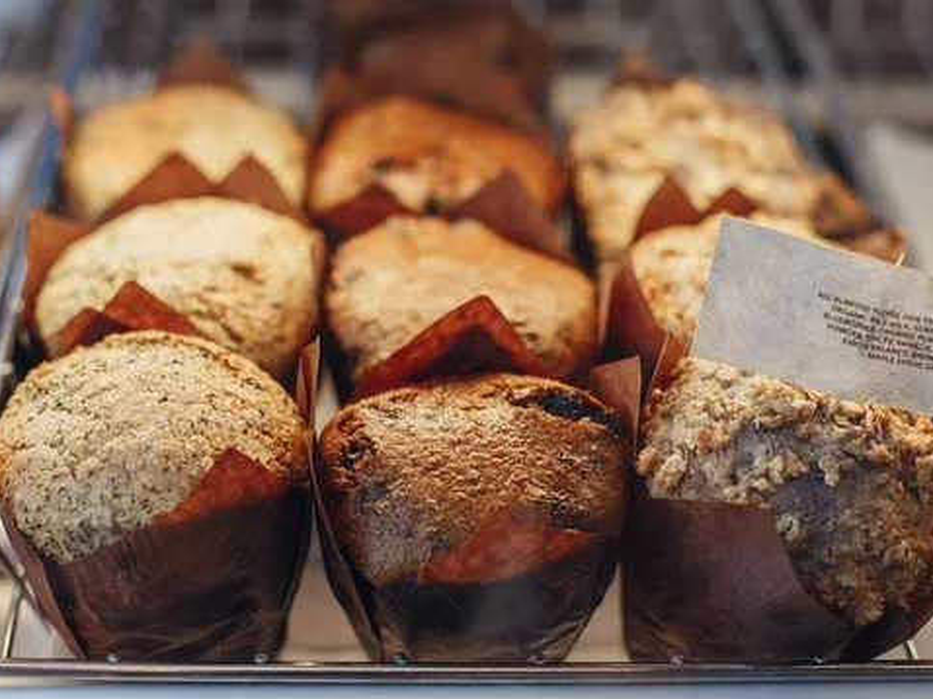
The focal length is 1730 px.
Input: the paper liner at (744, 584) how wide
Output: About 7.8 centimetres, judging by the image.
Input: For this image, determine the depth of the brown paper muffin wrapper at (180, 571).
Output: Somewhere near 42.0 centimetres.
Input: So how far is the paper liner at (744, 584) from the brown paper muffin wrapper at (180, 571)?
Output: The distance is about 13.8 centimetres.
